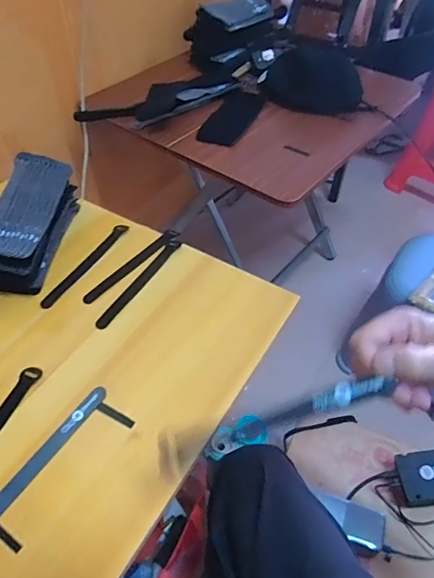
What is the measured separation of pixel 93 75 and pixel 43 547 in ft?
2.847

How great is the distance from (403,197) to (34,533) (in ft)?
4.974

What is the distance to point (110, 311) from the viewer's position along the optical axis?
615mm

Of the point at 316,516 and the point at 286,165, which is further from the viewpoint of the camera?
the point at 286,165

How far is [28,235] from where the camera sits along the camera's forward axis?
59.9 centimetres

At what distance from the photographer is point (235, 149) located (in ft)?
2.768

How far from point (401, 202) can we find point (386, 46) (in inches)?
22.90

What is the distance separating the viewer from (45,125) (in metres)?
0.907

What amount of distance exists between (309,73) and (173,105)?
306mm

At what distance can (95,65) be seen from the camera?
36.40 inches

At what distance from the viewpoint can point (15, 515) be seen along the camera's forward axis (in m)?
0.442

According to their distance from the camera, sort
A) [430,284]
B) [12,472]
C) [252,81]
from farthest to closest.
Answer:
[252,81]
[430,284]
[12,472]

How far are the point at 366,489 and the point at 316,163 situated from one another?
0.569m

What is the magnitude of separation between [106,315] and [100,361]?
75mm

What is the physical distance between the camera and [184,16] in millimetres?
1097

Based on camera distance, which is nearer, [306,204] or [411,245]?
[411,245]

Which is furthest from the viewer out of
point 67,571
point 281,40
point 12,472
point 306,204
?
point 306,204

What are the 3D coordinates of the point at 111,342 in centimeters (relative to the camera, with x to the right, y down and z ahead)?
(-14.1, 7.1, 58.2)

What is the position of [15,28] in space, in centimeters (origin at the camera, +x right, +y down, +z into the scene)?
(-36.1, -46.7, 78.2)

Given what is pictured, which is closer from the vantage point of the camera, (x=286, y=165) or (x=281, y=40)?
(x=286, y=165)

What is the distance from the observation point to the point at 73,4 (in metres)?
0.854

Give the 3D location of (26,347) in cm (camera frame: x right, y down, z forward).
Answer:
(-25.0, 7.6, 57.3)

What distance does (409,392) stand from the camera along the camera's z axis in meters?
0.343
